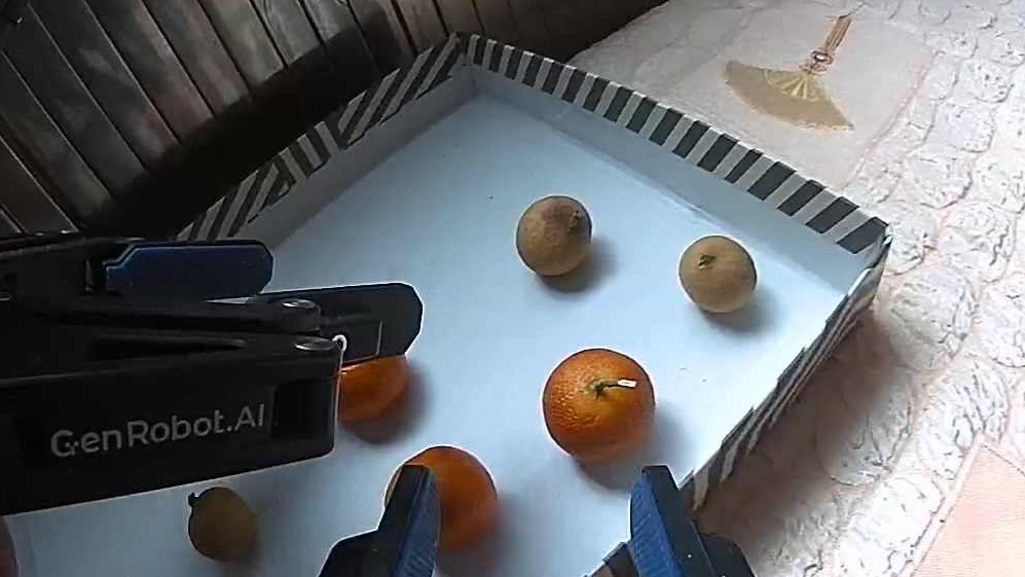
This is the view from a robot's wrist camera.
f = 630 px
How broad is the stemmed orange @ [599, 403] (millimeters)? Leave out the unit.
31
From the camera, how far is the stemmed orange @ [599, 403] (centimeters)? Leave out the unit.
16
